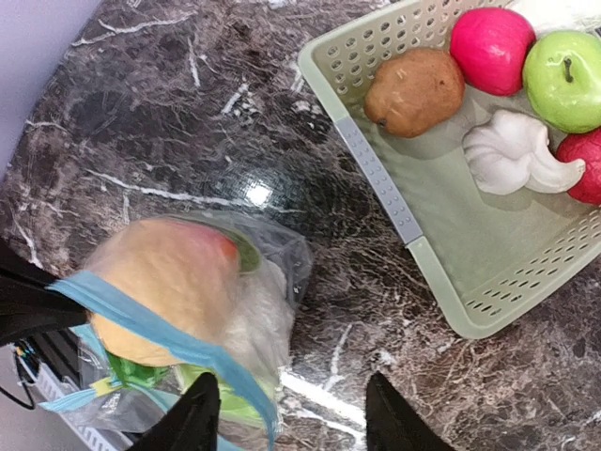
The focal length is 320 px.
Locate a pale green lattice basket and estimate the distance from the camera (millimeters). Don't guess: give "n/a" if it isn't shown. (x=376, y=174), 167 mm
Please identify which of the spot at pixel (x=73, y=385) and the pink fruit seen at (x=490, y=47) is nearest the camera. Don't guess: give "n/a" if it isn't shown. pink fruit seen at (x=490, y=47)
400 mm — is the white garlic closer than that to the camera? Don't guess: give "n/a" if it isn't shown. Yes.
